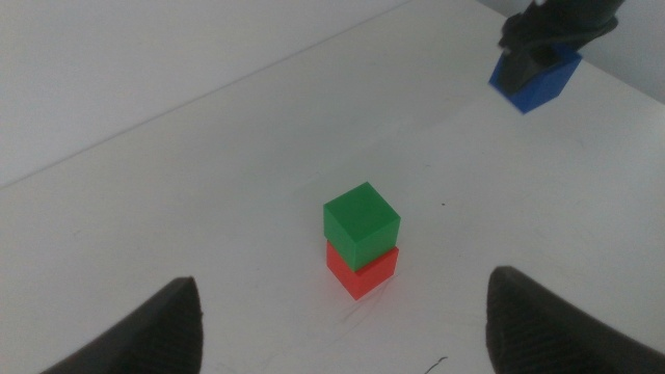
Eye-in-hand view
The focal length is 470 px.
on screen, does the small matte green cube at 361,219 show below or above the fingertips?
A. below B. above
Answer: B
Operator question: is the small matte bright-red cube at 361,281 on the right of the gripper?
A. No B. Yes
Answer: B
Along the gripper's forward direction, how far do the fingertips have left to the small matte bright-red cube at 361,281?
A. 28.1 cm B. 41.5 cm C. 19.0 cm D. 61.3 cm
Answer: A
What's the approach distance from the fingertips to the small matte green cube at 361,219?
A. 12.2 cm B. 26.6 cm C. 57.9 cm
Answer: B
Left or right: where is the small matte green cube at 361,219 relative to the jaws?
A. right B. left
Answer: A
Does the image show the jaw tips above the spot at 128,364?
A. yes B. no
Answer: A
